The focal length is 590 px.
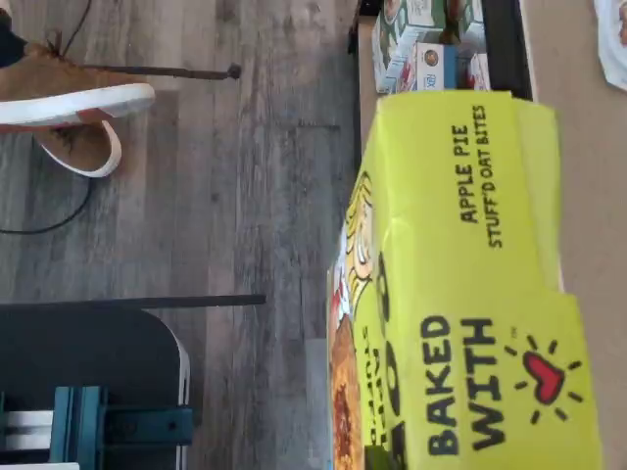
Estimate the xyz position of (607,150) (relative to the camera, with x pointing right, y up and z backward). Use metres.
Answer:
(0.181, 0.060, -0.377)

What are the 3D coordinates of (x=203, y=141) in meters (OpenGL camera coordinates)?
(-0.232, 0.203, -1.153)

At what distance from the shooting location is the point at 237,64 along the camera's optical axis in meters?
1.215

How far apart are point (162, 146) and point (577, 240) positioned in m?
0.933

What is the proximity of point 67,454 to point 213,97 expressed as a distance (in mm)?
776

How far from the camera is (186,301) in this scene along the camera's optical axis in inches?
41.56

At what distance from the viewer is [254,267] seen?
1.084 meters

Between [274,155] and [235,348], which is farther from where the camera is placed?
[274,155]

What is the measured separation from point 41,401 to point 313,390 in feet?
1.569

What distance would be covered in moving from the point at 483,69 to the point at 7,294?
87.9 cm

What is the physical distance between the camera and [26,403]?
0.656 meters

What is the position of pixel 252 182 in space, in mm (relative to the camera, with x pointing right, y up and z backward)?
(-134, 122, -1136)

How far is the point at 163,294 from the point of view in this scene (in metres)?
1.054

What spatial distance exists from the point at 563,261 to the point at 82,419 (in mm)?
494

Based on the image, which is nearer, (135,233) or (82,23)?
(135,233)

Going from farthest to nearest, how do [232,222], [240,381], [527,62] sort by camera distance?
[232,222]
[240,381]
[527,62]

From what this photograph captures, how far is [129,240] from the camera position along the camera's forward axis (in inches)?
42.48

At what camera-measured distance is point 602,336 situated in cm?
33.5

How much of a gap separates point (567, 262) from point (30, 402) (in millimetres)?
582

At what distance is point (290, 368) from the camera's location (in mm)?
1034

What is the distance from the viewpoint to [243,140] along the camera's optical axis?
3.812ft

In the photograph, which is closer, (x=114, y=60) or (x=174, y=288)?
(x=174, y=288)

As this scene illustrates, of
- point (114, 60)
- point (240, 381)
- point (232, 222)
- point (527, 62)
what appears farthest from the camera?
point (114, 60)
